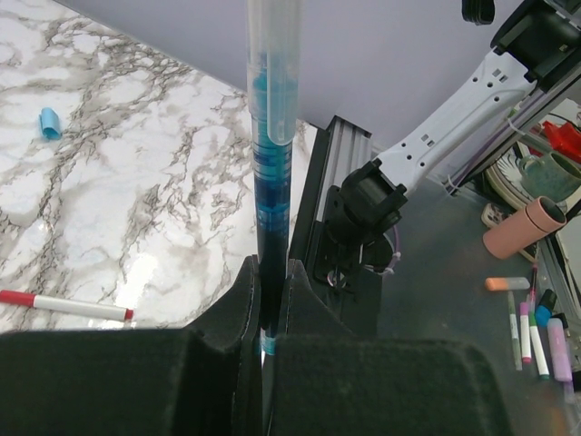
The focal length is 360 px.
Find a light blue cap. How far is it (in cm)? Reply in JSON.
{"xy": [49, 118], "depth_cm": 46.3}
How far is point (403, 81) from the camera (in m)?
0.687
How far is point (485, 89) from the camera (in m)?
0.409
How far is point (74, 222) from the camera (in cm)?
42.0
